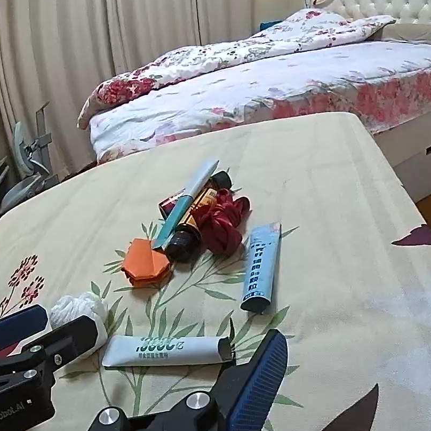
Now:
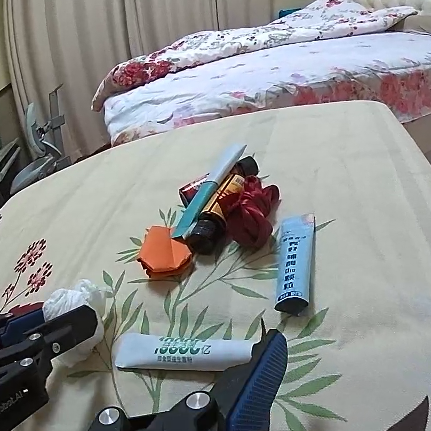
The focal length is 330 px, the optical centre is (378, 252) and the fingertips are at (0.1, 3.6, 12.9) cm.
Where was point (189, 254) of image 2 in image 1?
[168, 263]
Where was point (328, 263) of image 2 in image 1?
[291, 266]
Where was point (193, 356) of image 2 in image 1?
[168, 352]
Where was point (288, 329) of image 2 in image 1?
[254, 327]
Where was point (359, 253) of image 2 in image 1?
[320, 256]
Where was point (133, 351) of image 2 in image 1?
[118, 352]
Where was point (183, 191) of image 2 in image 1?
[162, 206]
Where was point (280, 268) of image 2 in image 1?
[247, 272]
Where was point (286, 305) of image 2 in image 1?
[250, 304]
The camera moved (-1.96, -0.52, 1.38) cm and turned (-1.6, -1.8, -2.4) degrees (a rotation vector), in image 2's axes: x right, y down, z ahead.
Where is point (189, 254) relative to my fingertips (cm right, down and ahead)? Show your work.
In image 1: (168, 263)
Lens distortion: too large to triangulate
Depth ≈ 18.8 cm
Right of the camera ≈ -12.2 cm
Down from the camera ≈ 0.1 cm
From the fingertips = (right, down, depth) - fingertips = (-12.2, 0.1, 18.8) - (0.1, 3.6, 12.9) = (-12.3, -3.5, 5.9) cm
Between the fingers? no
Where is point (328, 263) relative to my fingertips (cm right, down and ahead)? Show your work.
In image 1: (291, 266)
Lens distortion: too large to triangulate
Depth ≈ 19.2 cm
Right of the camera = (x - centre x) * depth / focal length = (328 - 378) * 19.2 / 330 = -2.9 cm
Down from the camera = (y - centre y) * depth / focal length = (263 - 252) * 19.2 / 330 = 0.6 cm
From the fingertips = (right, down, depth) - fingertips = (-2.9, 0.6, 19.2) - (0.1, 3.6, 12.9) = (-3.0, -3.0, 6.3) cm
Between the fingers? no
